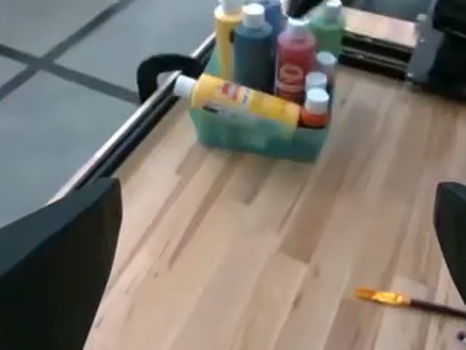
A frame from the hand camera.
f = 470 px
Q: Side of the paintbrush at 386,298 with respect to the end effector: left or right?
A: Right
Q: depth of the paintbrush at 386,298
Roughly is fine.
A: About 0.49 metres
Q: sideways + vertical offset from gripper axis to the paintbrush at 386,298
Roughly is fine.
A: Right 0.15 metres / down 0.28 metres
